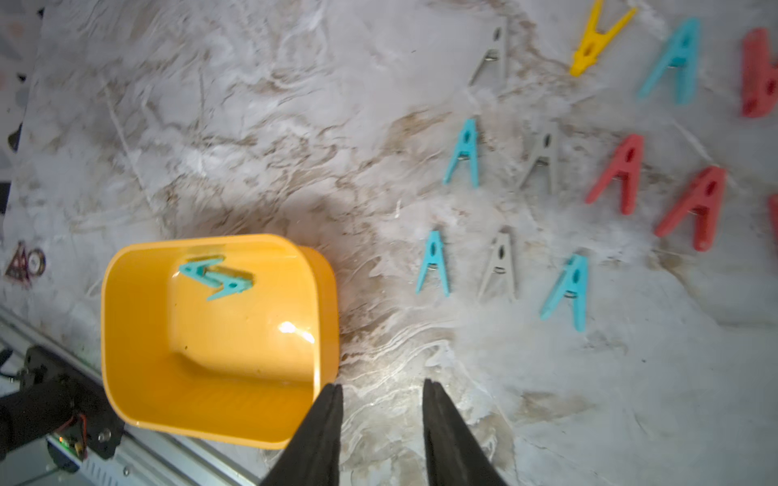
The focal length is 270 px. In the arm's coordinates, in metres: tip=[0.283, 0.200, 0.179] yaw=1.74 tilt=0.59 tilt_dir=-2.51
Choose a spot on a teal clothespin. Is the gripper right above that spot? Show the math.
Teal clothespin: at (679, 56)
Spot straight below the gripper: (436, 312)
Offset right in the image ~ 0.176 m
Offset up in the image ~ 0.184 m
Image right, in the arm's axes = (cos(yaw), sin(yaw)) = (cos(1.74), sin(1.74)) = (-0.168, 0.986)
Image up, in the arm's axes = (-sin(yaw), cos(yaw)) = (-0.986, -0.168)
Move = offset right * image right + offset up * image up = 0.176 * (-0.168, 0.986) + 0.184 * (-0.986, -0.168) = (-0.211, 0.143) m
Target = tip + move = (0.283, 0.200) + (-0.211, 0.143) = (0.072, 0.343) m
Length of the move = sqrt((-0.211)**2 + 0.143**2) = 0.255 m
Lined up (within 0.02 m)? 0.255 >= 0.02, so no
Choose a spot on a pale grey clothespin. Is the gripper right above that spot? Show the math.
Pale grey clothespin: at (495, 53)
Spot straight below the gripper: (436, 312)
Offset right in the image ~ 0.053 m
Offset up in the image ~ 0.213 m
Image right, in the arm's axes = (cos(yaw), sin(yaw)) = (cos(1.74), sin(1.74)) = (-0.168, 0.986)
Image up, in the arm's axes = (-sin(yaw), cos(yaw)) = (-0.986, -0.168)
Move = offset right * image right + offset up * image up = 0.053 * (-0.168, 0.986) + 0.213 * (-0.986, -0.168) = (-0.219, 0.016) m
Target = tip + move = (0.283, 0.200) + (-0.219, 0.016) = (0.064, 0.216) m
Length of the move = sqrt((-0.219)**2 + 0.016**2) = 0.220 m
Lined up (within 0.02 m)? 0.220 >= 0.02, so no
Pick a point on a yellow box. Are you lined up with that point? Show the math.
Yellow box: at (217, 370)
Spot straight below the gripper: (436, 312)
Offset right in the image ~ -0.251 m
Offset up in the image ~ -0.077 m
Image right, in the arm's axes = (cos(yaw), sin(yaw)) = (cos(1.74), sin(1.74)) = (-0.168, 0.986)
Image up, in the arm's axes = (-sin(yaw), cos(yaw)) = (-0.986, -0.168)
Move = offset right * image right + offset up * image up = -0.251 * (-0.168, 0.986) + (-0.077) * (-0.986, -0.168) = (0.118, -0.235) m
Target = tip + move = (0.283, 0.200) + (0.118, -0.235) = (0.401, -0.035) m
Length of the move = sqrt(0.118**2 + (-0.235)**2) = 0.263 m
Lined up (within 0.02 m)? 0.263 >= 0.02, so no
